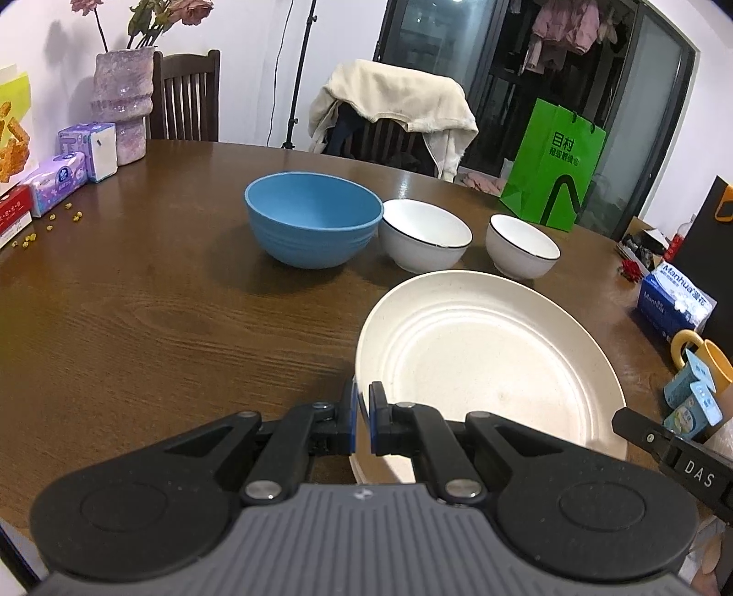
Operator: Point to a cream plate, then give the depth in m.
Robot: <490, 361>, 0.23 metres
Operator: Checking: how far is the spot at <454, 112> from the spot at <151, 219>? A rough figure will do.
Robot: 1.29 metres
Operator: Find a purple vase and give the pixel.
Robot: <123, 103>
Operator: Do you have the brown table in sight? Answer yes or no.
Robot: yes
